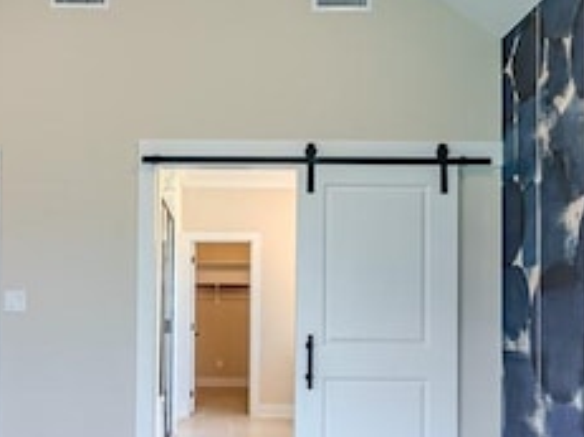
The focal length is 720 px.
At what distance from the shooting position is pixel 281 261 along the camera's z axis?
858 centimetres

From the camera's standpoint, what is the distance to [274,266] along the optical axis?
337 inches

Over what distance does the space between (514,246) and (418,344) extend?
2.46 ft

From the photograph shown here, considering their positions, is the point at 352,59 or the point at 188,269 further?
the point at 188,269

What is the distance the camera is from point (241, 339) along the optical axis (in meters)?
11.8

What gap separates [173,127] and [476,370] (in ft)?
7.33

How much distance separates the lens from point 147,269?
4.05 m

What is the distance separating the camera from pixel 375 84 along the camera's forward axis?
432 centimetres

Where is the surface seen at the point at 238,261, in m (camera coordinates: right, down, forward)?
(-0.91, 0.73, 11.70)

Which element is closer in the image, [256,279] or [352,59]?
[352,59]

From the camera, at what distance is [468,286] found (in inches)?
168

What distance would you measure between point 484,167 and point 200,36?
180 centimetres

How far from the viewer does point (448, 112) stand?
4.36 meters

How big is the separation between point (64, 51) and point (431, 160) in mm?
2200

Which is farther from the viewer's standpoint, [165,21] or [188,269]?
[188,269]

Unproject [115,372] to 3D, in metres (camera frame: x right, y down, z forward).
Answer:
(-1.02, 0.88, 3.94)

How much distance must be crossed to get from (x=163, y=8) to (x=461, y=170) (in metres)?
1.96

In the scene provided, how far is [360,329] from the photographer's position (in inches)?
163

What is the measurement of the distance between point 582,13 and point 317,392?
228 cm

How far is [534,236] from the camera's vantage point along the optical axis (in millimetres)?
3891

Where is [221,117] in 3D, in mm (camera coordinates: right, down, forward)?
(-428, -568, 4202)
